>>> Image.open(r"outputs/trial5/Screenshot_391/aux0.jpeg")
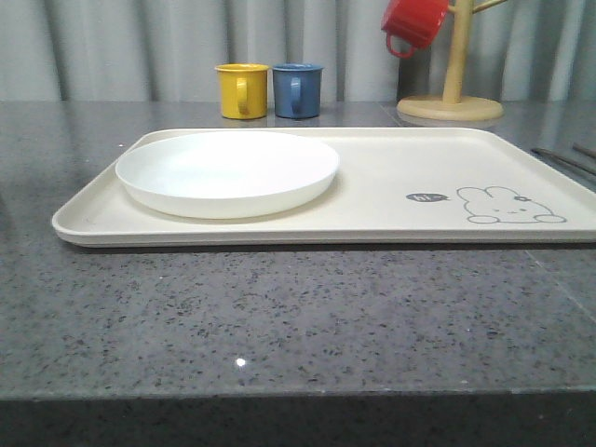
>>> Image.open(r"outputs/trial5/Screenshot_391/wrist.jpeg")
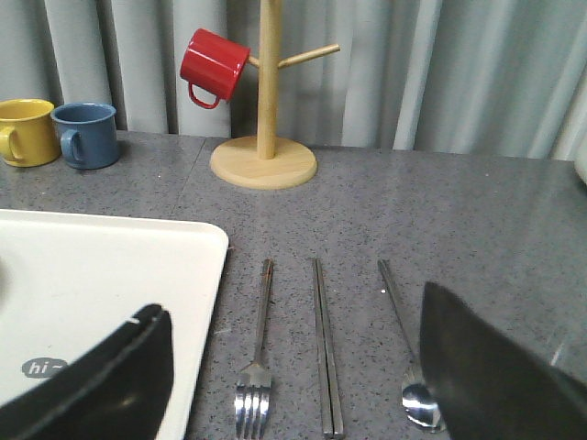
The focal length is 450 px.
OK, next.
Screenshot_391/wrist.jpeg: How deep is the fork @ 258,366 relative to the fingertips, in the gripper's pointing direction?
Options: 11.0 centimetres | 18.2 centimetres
18.2 centimetres

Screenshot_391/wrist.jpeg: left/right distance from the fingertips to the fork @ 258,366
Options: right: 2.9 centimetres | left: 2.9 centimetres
left: 2.9 centimetres

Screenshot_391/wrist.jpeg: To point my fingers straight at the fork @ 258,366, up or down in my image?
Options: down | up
down

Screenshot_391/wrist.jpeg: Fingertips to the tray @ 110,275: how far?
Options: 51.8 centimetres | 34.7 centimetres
34.7 centimetres

